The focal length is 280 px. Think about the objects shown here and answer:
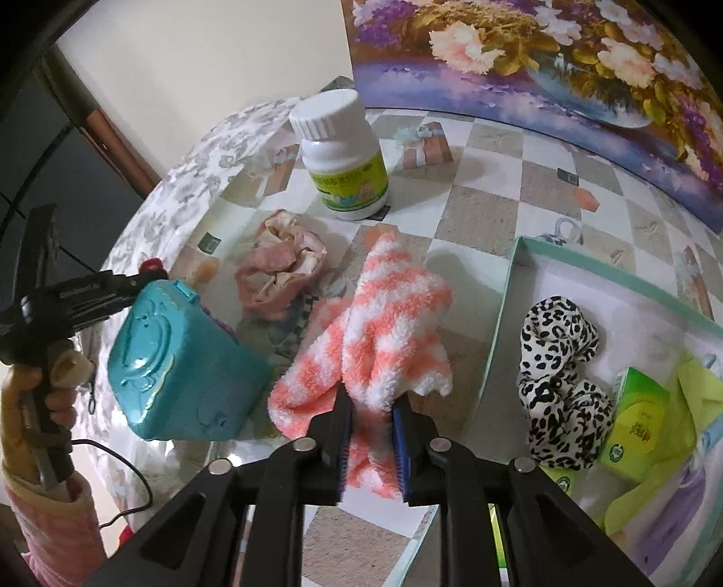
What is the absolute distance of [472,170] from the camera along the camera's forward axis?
223 millimetres

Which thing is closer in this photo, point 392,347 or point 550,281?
point 392,347

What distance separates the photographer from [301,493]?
0.198 feet

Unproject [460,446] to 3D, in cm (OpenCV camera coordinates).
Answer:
(2.8, 3.8, 7.2)

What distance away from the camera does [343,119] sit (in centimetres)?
14.1

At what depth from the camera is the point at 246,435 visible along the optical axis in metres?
0.173

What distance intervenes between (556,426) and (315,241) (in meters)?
0.196

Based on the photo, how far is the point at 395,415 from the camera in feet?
0.302

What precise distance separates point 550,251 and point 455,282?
0.071m

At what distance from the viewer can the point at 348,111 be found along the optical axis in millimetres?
138

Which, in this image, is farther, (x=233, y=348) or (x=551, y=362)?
(x=233, y=348)

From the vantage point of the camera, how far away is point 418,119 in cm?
27.7

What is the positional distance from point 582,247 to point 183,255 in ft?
1.243

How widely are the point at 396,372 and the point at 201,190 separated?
39.9 cm

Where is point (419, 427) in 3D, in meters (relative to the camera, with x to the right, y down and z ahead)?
(0.017, 0.036, 0.085)

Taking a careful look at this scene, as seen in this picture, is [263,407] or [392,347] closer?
[392,347]

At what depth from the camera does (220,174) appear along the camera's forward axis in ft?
1.075

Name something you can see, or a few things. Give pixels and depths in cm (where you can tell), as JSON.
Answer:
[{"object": "crumpled pale pink cloth", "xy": [280, 267], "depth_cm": 19.6}, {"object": "leopard-print scrunchie", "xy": [561, 375], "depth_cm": 11.3}, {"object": "white pill bottle", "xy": [343, 158], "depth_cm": 16.5}, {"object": "pink-and-white striped fluffy sock", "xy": [384, 325], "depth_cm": 10.4}, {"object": "teal plastic case", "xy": [180, 361], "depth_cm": 10.7}, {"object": "flower painting", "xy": [564, 59]}]
